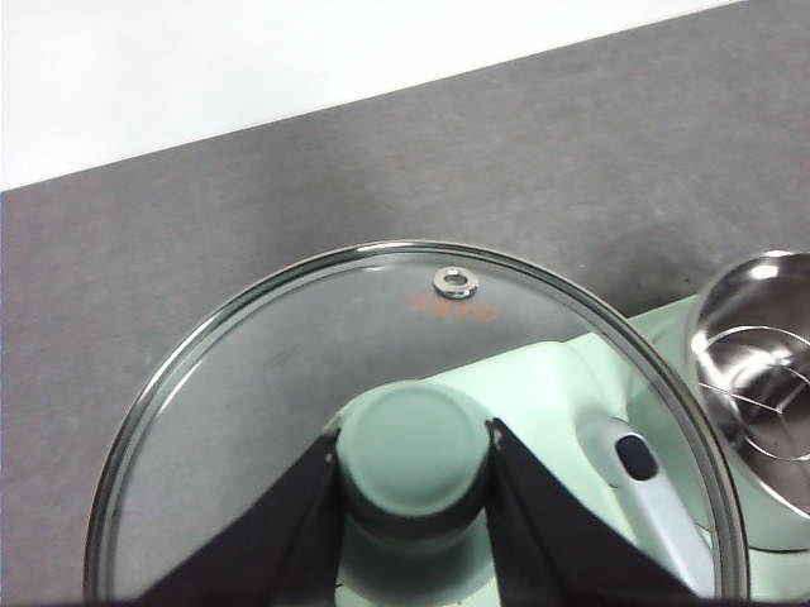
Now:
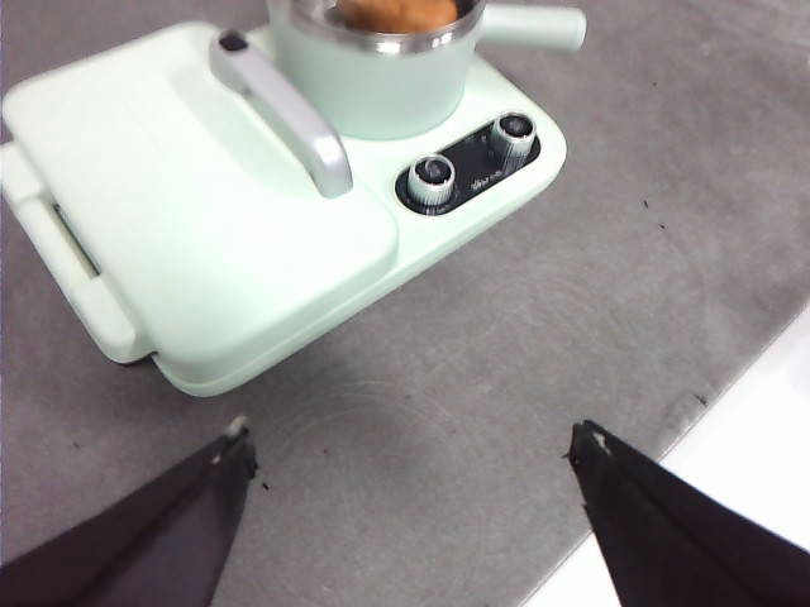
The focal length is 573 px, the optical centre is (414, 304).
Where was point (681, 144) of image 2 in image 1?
out of view
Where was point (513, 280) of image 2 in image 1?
out of view
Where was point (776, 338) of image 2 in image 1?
out of view
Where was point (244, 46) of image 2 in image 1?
[655, 471]
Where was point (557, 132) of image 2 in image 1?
out of view
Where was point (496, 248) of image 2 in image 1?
out of view
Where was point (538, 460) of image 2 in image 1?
out of view
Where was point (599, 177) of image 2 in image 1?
out of view
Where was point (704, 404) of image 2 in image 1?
out of view
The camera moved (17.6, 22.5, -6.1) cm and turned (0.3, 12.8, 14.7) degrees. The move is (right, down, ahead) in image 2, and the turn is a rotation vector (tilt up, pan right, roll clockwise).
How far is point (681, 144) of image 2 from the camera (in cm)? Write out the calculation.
Match in image 1: out of view, so can't triangulate
Estimated depth ≈ 56.0 cm
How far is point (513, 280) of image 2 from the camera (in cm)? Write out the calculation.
Match in image 1: out of view, so can't triangulate
Estimated depth ≈ 46.5 cm
